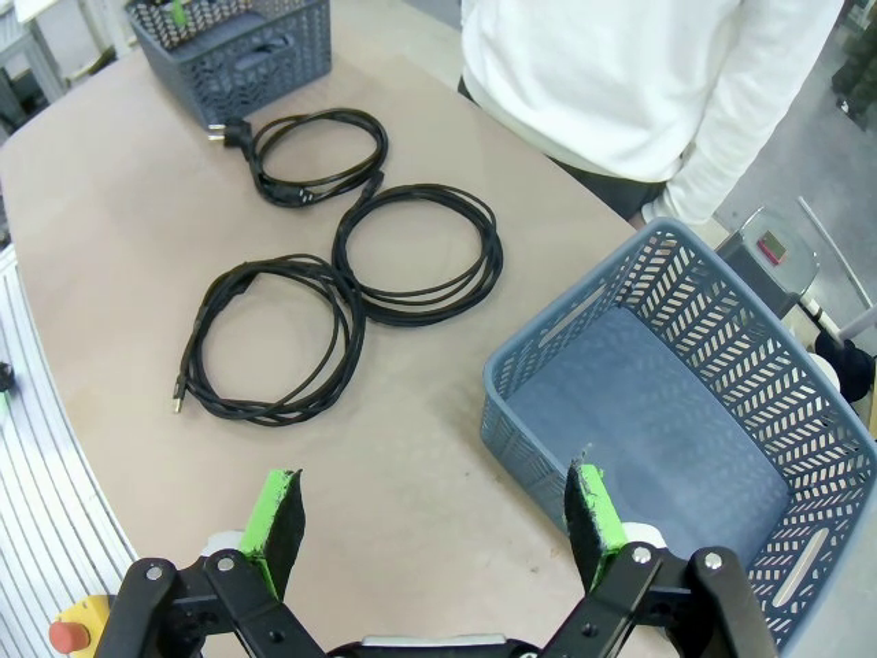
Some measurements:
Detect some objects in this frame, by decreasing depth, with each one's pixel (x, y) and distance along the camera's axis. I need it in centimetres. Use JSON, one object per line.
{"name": "coiled black cable", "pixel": [236, 133], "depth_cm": 52.6}
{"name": "blue-gray plastic basket", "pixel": [226, 59], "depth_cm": 47.9}
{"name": "coiled black cable", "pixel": [425, 307], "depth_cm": 46.4}
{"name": "blue-gray plastic basket", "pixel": [705, 421], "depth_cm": 42.3}
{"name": "coiled black cable", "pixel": [333, 373], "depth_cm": 41.2}

